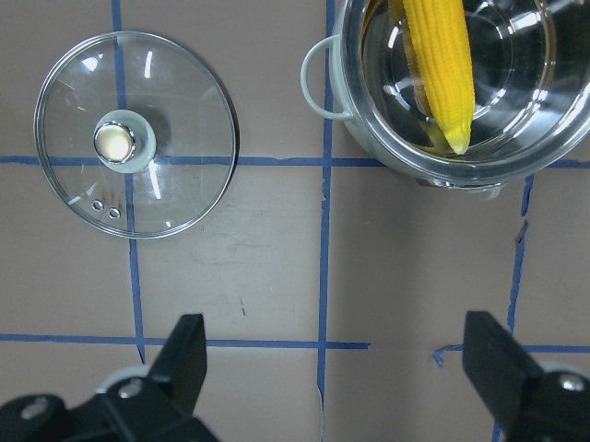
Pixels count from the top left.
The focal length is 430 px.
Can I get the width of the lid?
It's about 23.9 centimetres across.
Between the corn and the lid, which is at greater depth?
That would be the lid.
